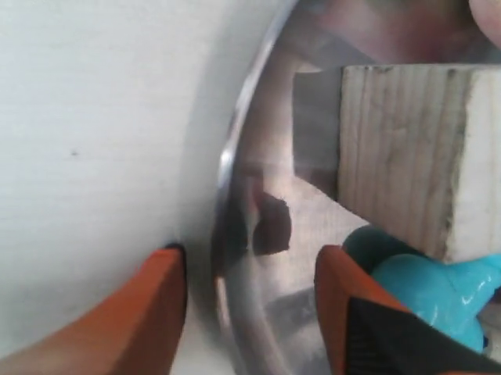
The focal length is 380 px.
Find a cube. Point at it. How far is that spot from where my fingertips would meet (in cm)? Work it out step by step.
Where the fingertips would meet: at (254, 272), depth ≈ 12.0 cm
Cube: at (399, 156), depth ≈ 10.7 cm
Ahead = object depth − fingertip depth = 10.7 − 12.0 = -1.3 cm
Right of the fingertips ≈ 4.0 cm
Down from the fingertips ≈ -3.6 cm
Distance = √(ahead² + right² + down²) = √((-1.3)² + 4.0² + (-3.6)²) = 5.5 cm
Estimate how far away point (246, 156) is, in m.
0.115
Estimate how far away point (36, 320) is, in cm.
10.9
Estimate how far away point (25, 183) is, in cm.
9.9
